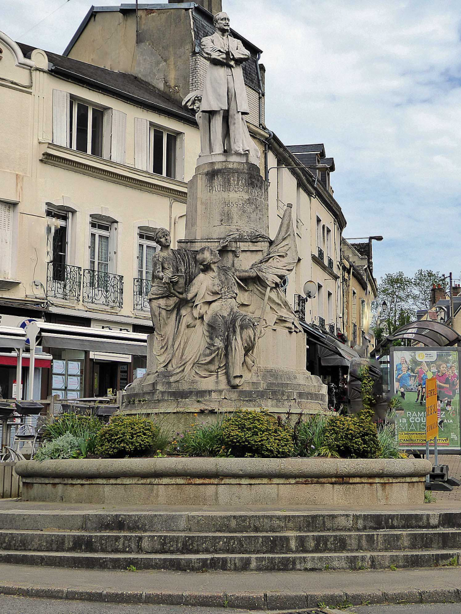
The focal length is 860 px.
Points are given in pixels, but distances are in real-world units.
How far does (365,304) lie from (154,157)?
30.6 m

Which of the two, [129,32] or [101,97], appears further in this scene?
[129,32]

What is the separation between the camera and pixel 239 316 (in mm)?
12930

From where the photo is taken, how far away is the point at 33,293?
2400 centimetres

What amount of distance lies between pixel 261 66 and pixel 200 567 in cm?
2850

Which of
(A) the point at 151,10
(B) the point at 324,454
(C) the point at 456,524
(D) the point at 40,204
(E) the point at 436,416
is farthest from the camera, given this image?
(A) the point at 151,10

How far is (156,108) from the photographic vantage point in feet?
92.0

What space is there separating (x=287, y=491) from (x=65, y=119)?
1832cm

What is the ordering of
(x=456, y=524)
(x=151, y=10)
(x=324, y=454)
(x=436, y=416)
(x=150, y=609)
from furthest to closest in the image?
(x=151, y=10) → (x=436, y=416) → (x=324, y=454) → (x=456, y=524) → (x=150, y=609)

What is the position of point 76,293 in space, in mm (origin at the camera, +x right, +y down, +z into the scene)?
(-4517, -388, 25172)

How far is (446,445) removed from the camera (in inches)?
680

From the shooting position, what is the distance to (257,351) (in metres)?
13.4

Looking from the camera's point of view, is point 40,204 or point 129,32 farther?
point 129,32

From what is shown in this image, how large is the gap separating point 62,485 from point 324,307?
31.7 m

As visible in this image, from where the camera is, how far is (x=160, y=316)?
13.6 m

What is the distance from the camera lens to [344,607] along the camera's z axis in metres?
7.20

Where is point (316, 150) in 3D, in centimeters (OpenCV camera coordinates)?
(441, -801, 4403)

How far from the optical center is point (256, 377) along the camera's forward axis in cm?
1295

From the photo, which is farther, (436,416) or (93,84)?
(93,84)

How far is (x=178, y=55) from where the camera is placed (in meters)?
30.6

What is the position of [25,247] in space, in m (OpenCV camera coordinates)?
(-5.73, -1.68, 24.05)

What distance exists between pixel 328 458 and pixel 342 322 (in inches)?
1421

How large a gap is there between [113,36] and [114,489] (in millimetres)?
25431
